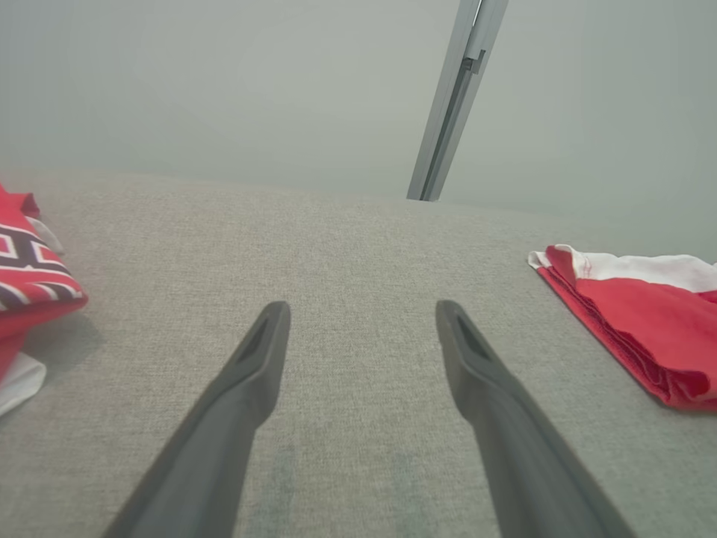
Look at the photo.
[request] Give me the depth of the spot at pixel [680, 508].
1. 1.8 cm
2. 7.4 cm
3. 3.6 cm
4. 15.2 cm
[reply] 4.
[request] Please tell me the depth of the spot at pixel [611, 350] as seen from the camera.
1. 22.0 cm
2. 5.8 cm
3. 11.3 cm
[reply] 1.
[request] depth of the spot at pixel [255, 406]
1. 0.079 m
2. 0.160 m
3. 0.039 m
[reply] 1.
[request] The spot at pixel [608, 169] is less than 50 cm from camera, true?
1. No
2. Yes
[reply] 1.
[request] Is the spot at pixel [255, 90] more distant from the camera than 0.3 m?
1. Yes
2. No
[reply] 1.
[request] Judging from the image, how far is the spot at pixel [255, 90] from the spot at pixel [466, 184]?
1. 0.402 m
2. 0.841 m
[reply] 1.
